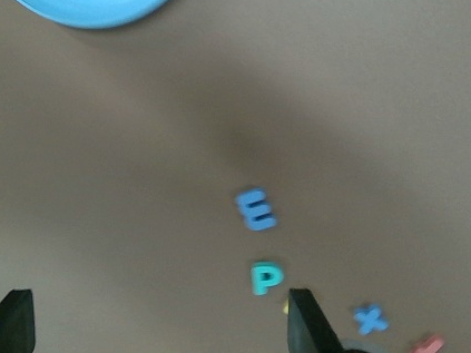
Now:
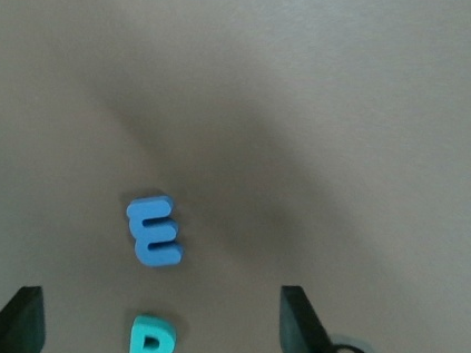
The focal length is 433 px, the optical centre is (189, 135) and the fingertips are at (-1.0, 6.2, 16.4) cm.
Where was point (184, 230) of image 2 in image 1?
[275, 206]
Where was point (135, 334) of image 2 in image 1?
[254, 273]
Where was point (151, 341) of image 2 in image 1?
[267, 275]
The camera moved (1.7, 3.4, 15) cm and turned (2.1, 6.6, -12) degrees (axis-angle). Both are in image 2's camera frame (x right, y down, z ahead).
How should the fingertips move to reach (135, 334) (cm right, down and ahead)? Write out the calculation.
Match in image 1: (254, 273)
Lens distortion: small
With the camera's turn undone = (254, 273) rotated by (-2.1, -6.6, 12) degrees = (173, 295)
Parallax in y = 295 - 334 = -39 px
Pixels from centre = 295 - 135 = 160 px
Depth = (focal length × move down - pixels from centre × move ahead) / parallax = (433 × 3.4 - 160 × 15) / (-39) = (1472.2 - 2400) / (-39) = -927.8 / (-39) = 23.8 cm
Right of the camera = (x - centre x) × depth / focal length = (135 - 189) × 23.8 / 433 = -3.0 cm
Down from the camera = (y - centre y) × depth / focal length = (334 - 135) × 23.8 / 433 = 10.9 cm
From the fingertips = (right, down, depth) - fingertips = (-3.0, 10.9, 23.8) - (-1.0, 6.2, 16.4) = (-2.0, 4.7, 7.4) cm
Would closing now pinch that exact spot? no
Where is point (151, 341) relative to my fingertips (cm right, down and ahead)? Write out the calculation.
Match in image 1: (267, 275)
Lens distortion: small
With the camera's turn undone = (267, 275) rotated by (-2.1, -6.6, 12) degrees = (185, 299)
Parallax in y = 299 - 341 = -42 px
Pixels from centre = 299 - 135 = 164 px
Depth = (focal length × move down - pixels from centre × move ahead) / parallax = (433 × 3.4 - 164 × 15) / (-42) = (1472.2 - 2460) / (-42) = -987.8 / (-42) = 23.5 cm
Right of the camera = (x - centre x) × depth / focal length = (151 - 189) × 23.5 / 433 = -2.1 cm
Down from the camera = (y - centre y) × depth / focal length = (341 - 135) × 23.5 / 433 = 11.2 cm
From the fingertips = (right, down, depth) - fingertips = (-2.1, 11.2, 23.5) - (-1.0, 6.2, 16.4) = (-1.1, 5.0, 7.1) cm
Would closing now pinch that exact spot? no
